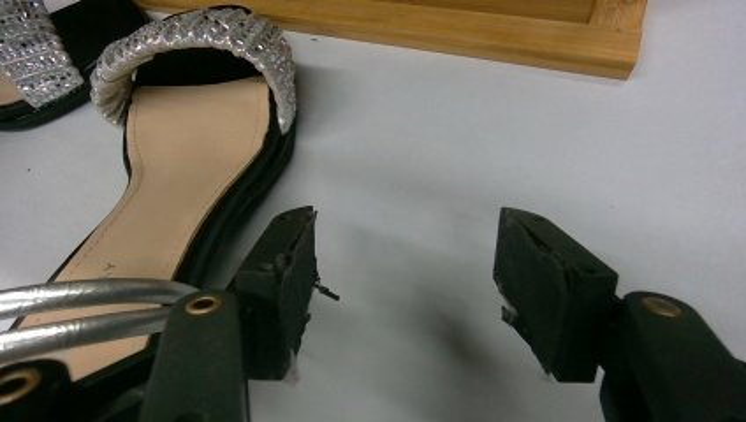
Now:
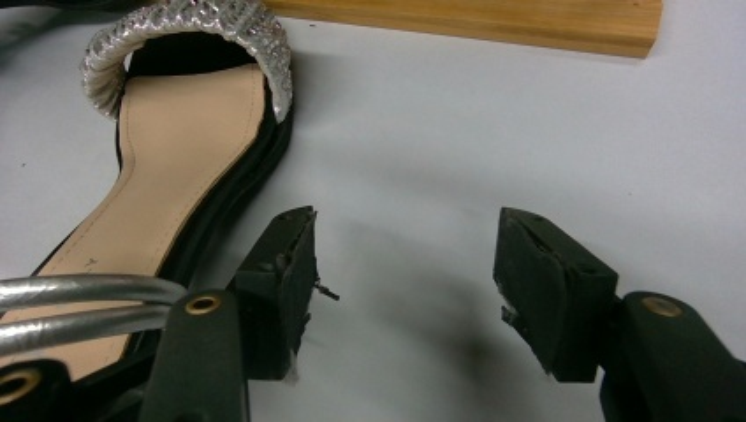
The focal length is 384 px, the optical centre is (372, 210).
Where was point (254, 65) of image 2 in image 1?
[259, 79]
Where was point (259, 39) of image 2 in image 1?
[267, 56]
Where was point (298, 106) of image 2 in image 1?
[301, 118]
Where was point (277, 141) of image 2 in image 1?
[281, 151]
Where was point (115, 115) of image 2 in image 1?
[122, 123]
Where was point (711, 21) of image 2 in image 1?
[686, 47]
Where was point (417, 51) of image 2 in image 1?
[415, 67]
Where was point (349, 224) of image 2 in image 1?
[350, 231]
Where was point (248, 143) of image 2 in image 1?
[255, 153]
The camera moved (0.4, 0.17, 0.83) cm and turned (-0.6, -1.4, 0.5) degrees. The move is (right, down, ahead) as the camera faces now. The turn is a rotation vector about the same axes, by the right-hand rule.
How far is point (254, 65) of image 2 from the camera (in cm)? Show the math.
Same point in image 1: (259, 79)
Lens distortion: small
Corrected for the turn = (259, 79) rotated by (0.6, 1.4, -0.5) degrees = (268, 76)
Disparity in x = 268 - 254 = 14 px
Pixels from centre = 268 - 372 = -104 px
Depth = (focal length · move right - pixels from centre · move ahead) / disparity = (384 · 0.4 - (-104) · 0.83) / 14 = (153.6 - (-86.32)) / 14 = 239.92 / 14 = 17.1 cm
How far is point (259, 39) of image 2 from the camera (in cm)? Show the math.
Same point in image 1: (267, 56)
Lens distortion: small
Corrected for the turn = (267, 56) rotated by (0.6, 1.4, -0.5) degrees = (275, 53)
Disparity in x = 275 - 259 = 16 px
Pixels from centre = 275 - 372 = -97 px
Depth = (focal length · move right - pixels from centre · move ahead) / disparity = (384 · 0.4 - (-97) · 0.83) / 16 = (153.6 - (-80.51)) / 16 = 234.11 / 16 = 14.6 cm
